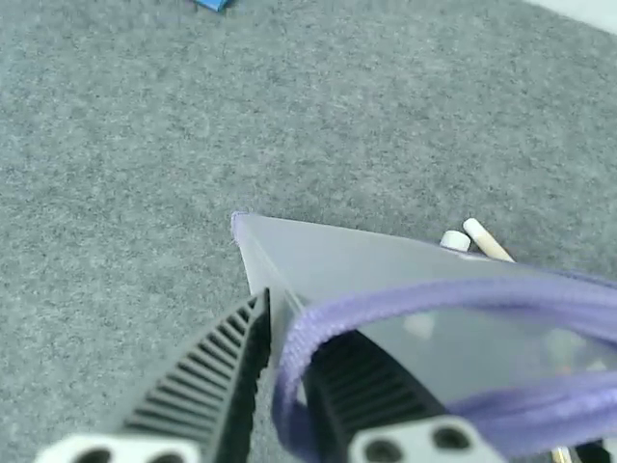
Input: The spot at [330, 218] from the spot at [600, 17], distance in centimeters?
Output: Straight line: 33.6 centimeters.
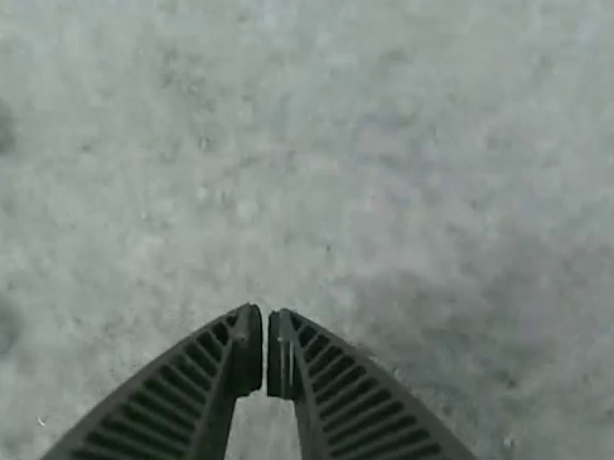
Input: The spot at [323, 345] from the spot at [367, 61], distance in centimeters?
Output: Straight line: 21.1 centimeters.
